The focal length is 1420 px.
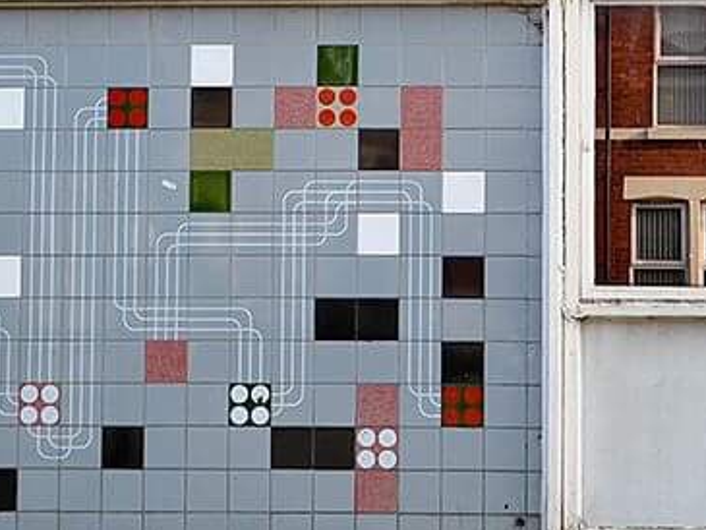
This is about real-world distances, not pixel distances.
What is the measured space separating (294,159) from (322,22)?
2.03 feet

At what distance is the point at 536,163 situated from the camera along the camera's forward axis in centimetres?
610

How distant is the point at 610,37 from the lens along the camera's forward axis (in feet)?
20.2

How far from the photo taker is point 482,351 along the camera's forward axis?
20.1ft

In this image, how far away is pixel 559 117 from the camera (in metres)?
6.07

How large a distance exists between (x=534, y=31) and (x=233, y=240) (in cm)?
161

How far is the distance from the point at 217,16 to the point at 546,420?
228 cm

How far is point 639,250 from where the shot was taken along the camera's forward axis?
6.14 m

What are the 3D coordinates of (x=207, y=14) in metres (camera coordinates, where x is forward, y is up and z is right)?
(6.29, 1.11, -0.64)

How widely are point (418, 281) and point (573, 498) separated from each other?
1135mm

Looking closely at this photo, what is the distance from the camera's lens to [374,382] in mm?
6204

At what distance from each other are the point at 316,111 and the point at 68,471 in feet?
6.23

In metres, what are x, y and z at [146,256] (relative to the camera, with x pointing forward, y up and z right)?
(6.34, 0.04, -0.90)

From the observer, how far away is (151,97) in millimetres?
6329

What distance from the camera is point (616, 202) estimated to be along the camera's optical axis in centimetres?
615

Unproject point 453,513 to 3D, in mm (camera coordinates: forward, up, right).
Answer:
(6157, -1061, 436)

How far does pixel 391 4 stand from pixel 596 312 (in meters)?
1.61

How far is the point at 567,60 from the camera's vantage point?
20.0 feet
